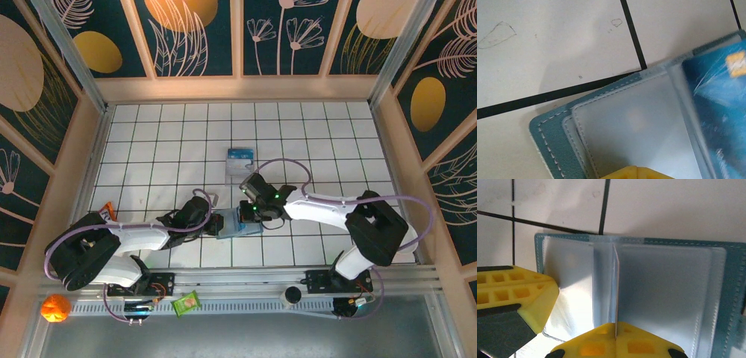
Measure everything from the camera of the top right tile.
(1) How far is the blue credit card at 738,127 from where the fingertips are, in centimetres?
Solution: 5.8
